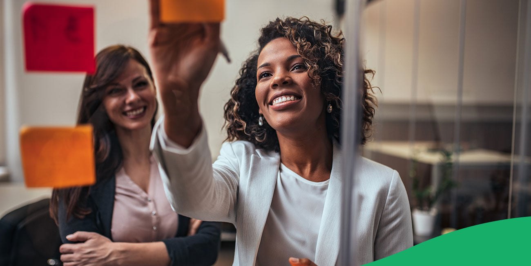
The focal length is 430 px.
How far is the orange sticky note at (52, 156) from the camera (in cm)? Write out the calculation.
Edge pixels: (20, 156), (94, 156)
Physical size ≈ 8.4 cm
Size in the image = 94 - 20 = 74 px
Distance from the camera = focal length × physical size / size in the image = 430 × 8.4 / 74 = 48.8 cm
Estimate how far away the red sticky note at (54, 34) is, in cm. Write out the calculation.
Edge pixels: (23, 38), (95, 38)
Physical size ≈ 8.1 cm
Size in the image = 95 - 23 = 72 px
Distance from the camera = focal length × physical size / size in the image = 430 × 8.1 / 72 = 48.4 cm
